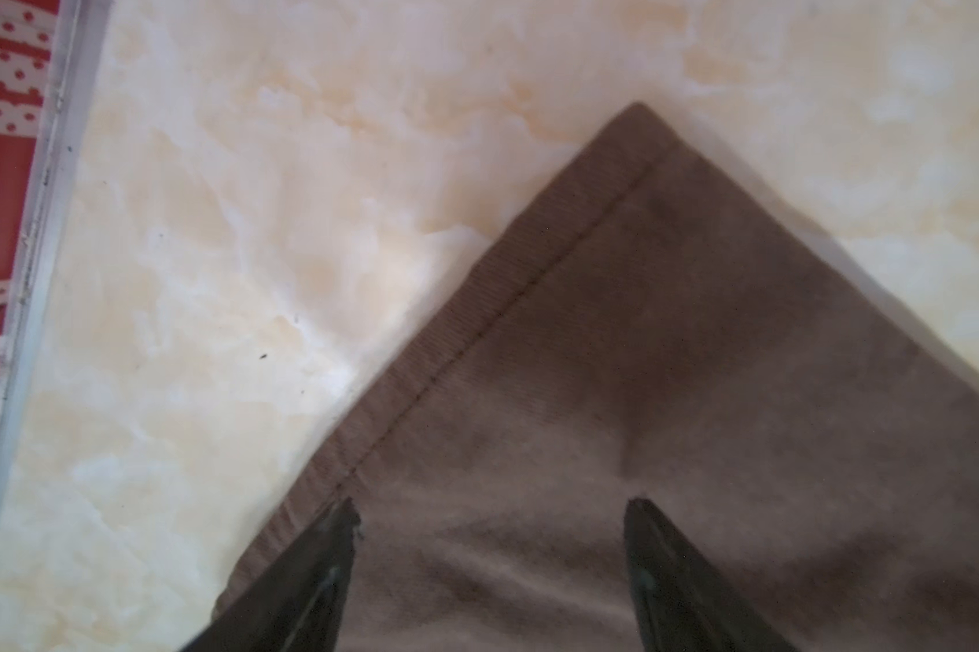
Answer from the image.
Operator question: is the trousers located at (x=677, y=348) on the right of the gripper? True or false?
true
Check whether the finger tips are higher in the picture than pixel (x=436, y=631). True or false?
true
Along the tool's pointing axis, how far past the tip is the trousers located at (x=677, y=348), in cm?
2.1 centimetres
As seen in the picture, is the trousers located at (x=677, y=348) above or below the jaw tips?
above
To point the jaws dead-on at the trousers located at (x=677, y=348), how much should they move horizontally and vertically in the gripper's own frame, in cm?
4.9 centimetres right; 3.3 centimetres up
